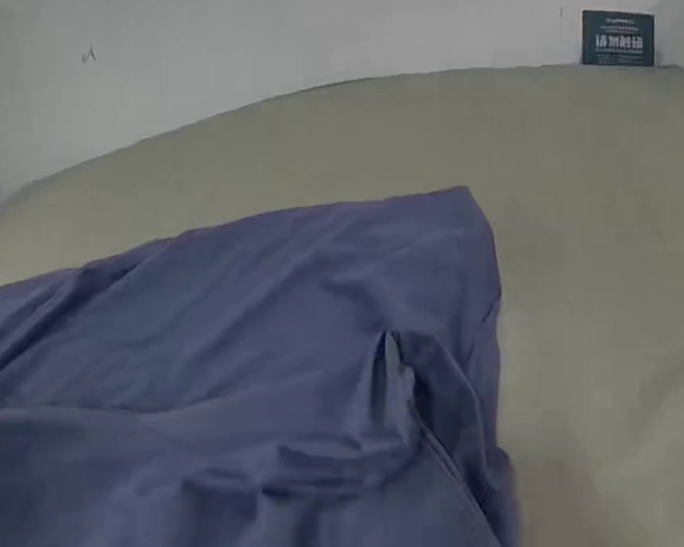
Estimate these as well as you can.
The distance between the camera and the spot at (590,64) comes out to 88.9cm.
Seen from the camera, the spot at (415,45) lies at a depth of 95.6cm.
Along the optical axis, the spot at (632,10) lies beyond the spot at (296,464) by 60.7cm.
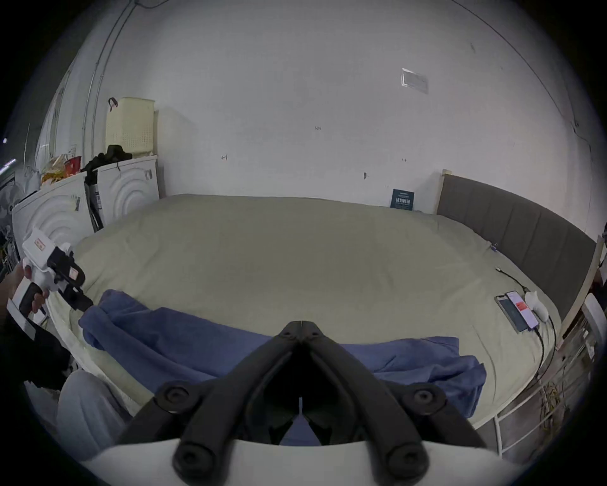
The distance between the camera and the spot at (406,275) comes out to 40.4cm.
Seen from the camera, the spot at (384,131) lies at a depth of 95.8cm.
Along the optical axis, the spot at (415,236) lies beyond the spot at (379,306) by 31.3cm.
